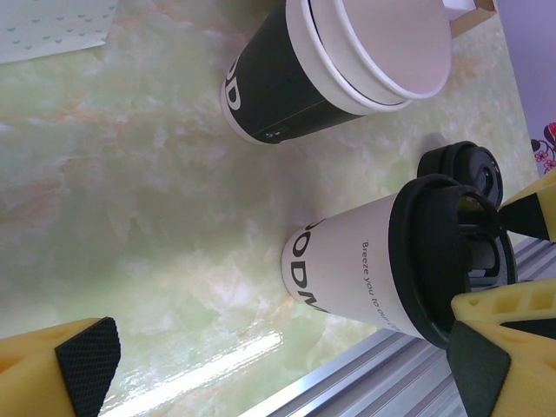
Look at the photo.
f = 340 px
Operator: Find how much the white paper bag near (37,28) is above or below the end effector axis, per the wrist camera. (in m) Reply in plain English.
Robot: Shift 0.069 metres up to line up.
Operator: How far should I advance the hand so its fingertips are level with the white paper bag near (37,28)? (in m) Reply in plain English.
Robot: Something like 0.102 metres.
Operator: Is the lid near (448,241) on the gripper's right or left side? Reply in plain English.
Robot: right
Operator: Give the depth of the lid near (448,241) relative to the camera. (in m) Reply in plain English.
Robot: It's roughly 0.145 metres from the lens.
Operator: Which side of the fingers is the white paper bag near (37,28) on, and how far over? (in m) Reply in plain English.
Robot: 0.112 metres to the left, more or less.
